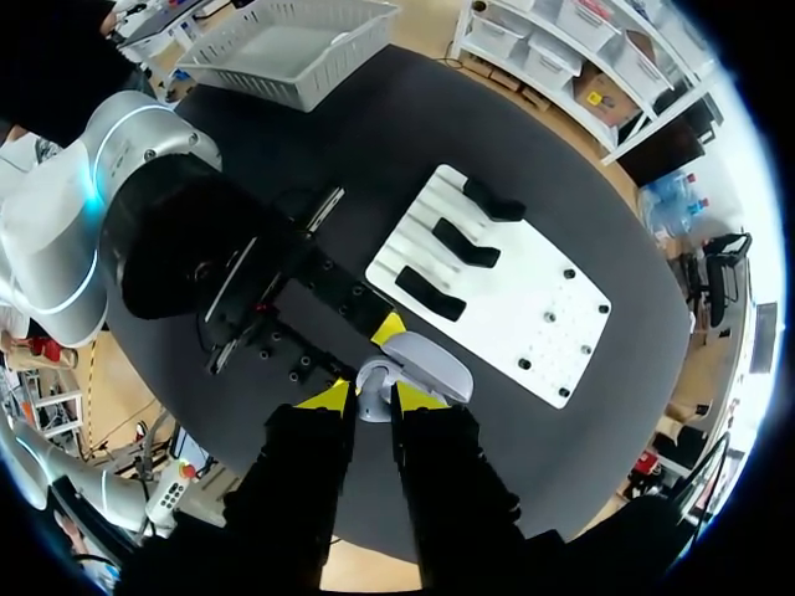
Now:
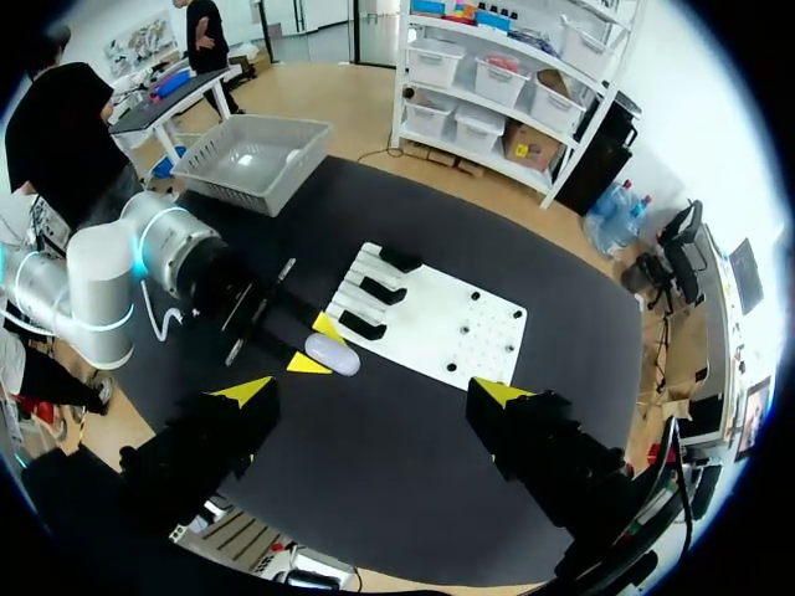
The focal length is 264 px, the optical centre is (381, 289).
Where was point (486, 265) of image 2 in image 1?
[583, 234]
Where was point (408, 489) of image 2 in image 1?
hidden
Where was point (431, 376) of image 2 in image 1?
[505, 373]
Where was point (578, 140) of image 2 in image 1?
[657, 113]
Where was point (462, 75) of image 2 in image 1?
[543, 5]
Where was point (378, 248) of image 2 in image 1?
[461, 178]
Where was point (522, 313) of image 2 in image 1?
[608, 308]
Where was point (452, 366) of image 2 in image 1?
[526, 363]
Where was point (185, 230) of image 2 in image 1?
[150, 141]
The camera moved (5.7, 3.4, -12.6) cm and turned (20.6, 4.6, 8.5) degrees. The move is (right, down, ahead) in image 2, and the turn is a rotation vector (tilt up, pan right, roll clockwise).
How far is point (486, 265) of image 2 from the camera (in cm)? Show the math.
Match in image 1: (583, 234)
Lens distortion: too large to triangulate
Depth ≈ 42.7 cm
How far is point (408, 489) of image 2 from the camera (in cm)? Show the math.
Match in image 1: hidden, so can't triangulate
Depth ≈ 28.1 cm
